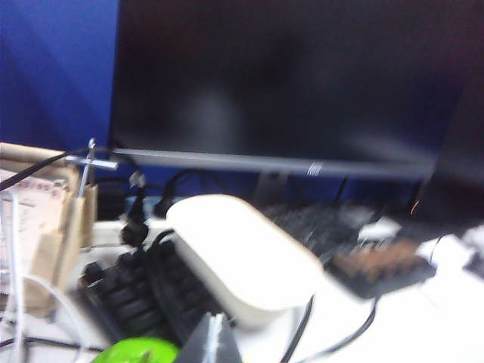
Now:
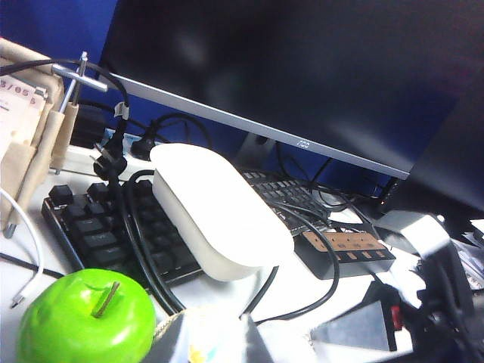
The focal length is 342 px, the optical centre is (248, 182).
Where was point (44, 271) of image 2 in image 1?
[86, 349]
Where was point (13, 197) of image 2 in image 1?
[51, 284]
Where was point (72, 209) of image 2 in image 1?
[104, 284]
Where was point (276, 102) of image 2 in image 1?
[277, 139]
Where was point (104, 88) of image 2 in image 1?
[114, 167]
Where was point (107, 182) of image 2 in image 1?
[133, 250]
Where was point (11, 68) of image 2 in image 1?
[31, 169]
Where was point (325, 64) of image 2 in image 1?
[316, 94]
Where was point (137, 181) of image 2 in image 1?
[160, 244]
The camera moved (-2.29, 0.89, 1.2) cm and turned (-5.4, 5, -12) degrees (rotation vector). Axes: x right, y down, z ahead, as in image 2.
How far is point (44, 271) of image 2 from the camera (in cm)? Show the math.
Match in image 1: (86, 349)
Lens distortion: small
Without the rotation = (86, 349) rotated by (5.4, -5, 12) degrees = (26, 278)
Shift in x = 26 - 44 = -18 px
Pixels from centre = 26 - 248 = -222 px
Depth = (focal length * move right - pixels from centre * move ahead) / shift = (342 * (-2.29) - (-222) * 1.2) / (-18) = (-783.18 - (-266.4)) / (-18) = -516.78 / (-18) = 28.7 cm
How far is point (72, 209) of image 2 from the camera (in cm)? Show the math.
Match in image 1: (104, 284)
Lens distortion: small
Without the rotation = (104, 284) rotated by (5.4, -5, 12) degrees = (55, 218)
Shift in x = 55 - 72 = -17 px
Pixels from centre = 55 - 248 = -193 px
Depth = (focal length * move right - pixels from centre * move ahead) / shift = (342 * (-2.29) - (-193) * 1.2) / (-17) = (-783.18 - (-231.6)) / (-17) = -551.58 / (-17) = 32.4 cm
